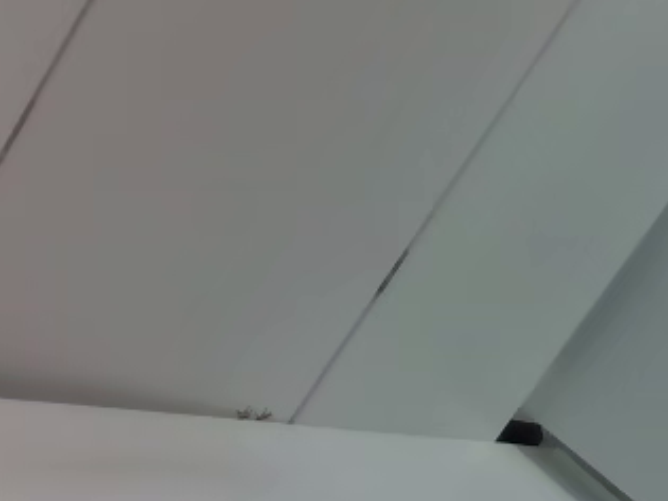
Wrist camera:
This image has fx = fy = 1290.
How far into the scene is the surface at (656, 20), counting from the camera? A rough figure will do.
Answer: 110 cm
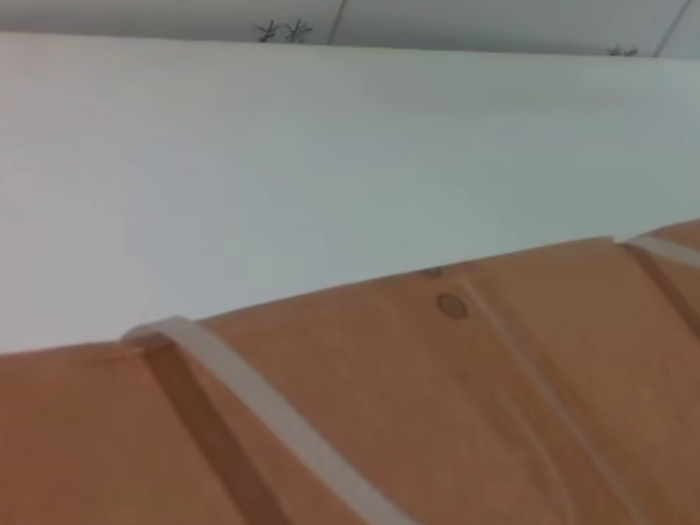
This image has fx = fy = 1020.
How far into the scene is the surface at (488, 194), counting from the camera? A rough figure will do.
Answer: 71 cm
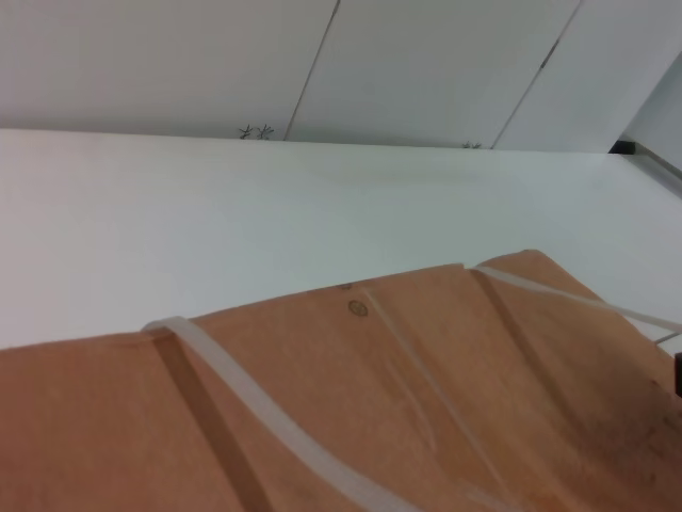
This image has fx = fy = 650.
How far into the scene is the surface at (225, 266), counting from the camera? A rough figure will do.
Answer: 56 cm
